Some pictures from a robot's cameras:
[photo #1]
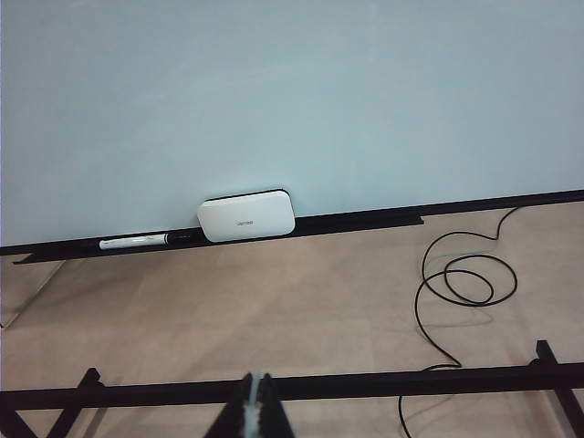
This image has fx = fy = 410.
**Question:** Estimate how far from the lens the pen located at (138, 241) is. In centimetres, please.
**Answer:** Depth: 60.7 cm.

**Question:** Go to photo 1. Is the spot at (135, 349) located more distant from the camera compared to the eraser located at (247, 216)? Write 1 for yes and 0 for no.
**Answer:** 1

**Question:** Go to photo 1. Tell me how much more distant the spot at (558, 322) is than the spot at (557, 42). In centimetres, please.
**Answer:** About 73.4 cm further away.

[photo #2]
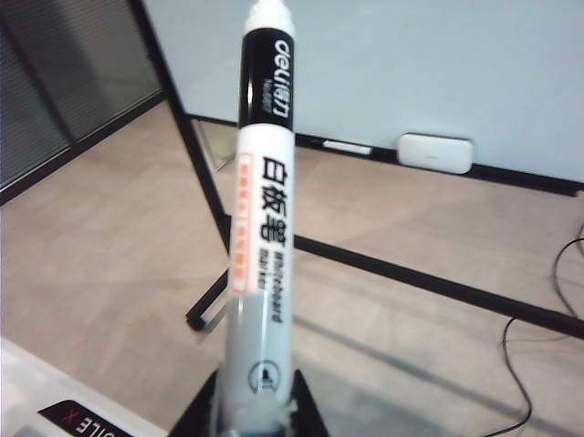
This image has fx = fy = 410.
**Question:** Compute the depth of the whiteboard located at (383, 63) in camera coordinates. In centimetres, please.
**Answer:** The camera is 71.6 cm from the whiteboard located at (383, 63).

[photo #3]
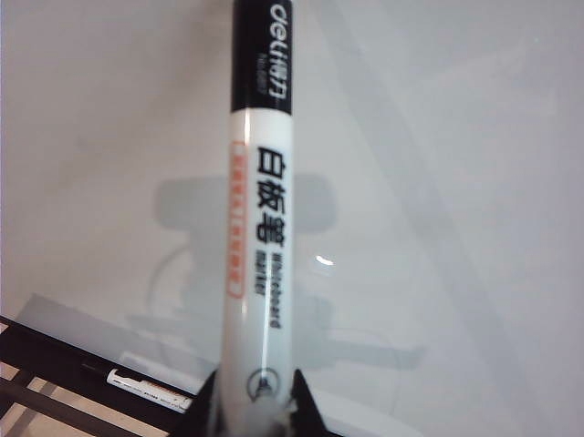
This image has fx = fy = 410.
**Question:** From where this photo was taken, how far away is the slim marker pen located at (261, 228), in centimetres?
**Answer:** The depth is 9.2 cm.

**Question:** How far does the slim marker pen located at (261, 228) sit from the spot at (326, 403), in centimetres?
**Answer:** Estimated: 25.8 cm.

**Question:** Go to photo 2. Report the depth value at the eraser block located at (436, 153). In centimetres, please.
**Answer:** Roughly 73.7 cm from the viewpoint.

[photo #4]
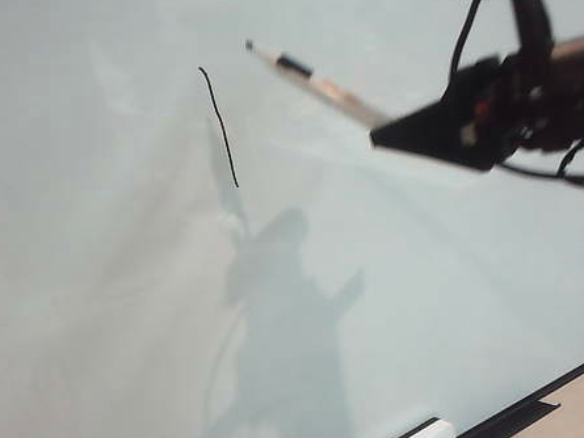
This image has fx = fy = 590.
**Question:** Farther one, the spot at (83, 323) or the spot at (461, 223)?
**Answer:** The spot at (461, 223) is farther.

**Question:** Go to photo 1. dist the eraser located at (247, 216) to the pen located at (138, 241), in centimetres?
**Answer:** About 18.1 cm.

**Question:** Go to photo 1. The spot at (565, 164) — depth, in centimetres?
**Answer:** I'd estimate 49.8 cm.

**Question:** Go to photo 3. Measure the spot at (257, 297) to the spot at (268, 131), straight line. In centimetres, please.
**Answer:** My estimate is 3.7 cm.

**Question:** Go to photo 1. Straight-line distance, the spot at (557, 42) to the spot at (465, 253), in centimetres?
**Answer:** About 115.1 cm apart.

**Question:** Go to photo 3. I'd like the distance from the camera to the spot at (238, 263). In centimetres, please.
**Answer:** Roughly 9.1 cm from the viewpoint.

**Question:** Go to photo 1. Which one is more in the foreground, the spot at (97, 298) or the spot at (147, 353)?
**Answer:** Looks like the spot at (147, 353).

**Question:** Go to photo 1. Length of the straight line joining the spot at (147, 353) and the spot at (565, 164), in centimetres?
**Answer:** Roughly 130.6 cm in a straight line.

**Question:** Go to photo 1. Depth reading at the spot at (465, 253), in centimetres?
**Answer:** Around 148.9 cm.

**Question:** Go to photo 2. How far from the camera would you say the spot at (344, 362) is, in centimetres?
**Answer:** 123.7 cm, roughly.

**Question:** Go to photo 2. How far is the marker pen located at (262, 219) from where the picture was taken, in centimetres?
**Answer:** I'd say 8.7 cm.

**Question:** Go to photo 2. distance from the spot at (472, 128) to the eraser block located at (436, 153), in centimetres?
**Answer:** Around 7.0 cm, point to point.

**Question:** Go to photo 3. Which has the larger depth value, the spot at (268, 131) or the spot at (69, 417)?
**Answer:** The spot at (69, 417), I'd say.

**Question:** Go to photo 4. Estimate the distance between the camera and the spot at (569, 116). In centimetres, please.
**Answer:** Around 32.8 cm.

